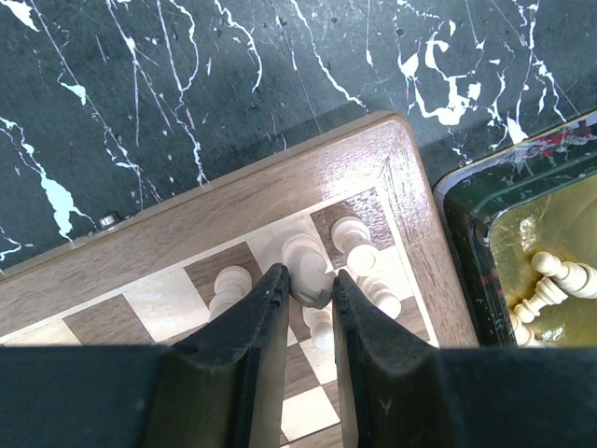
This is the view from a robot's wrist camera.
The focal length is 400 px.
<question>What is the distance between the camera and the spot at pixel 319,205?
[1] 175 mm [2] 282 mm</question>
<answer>1</answer>
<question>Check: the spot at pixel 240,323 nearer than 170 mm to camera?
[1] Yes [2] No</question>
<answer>1</answer>
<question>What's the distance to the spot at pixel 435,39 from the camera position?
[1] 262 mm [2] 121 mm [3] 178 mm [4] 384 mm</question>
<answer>3</answer>
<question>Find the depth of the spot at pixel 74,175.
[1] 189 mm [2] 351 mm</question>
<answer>1</answer>
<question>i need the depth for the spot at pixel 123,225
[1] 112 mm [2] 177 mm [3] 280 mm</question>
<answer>2</answer>
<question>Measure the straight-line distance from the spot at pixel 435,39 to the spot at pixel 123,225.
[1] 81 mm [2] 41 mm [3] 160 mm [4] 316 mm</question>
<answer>3</answer>
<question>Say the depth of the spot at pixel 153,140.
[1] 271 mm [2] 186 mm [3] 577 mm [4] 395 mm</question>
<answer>2</answer>
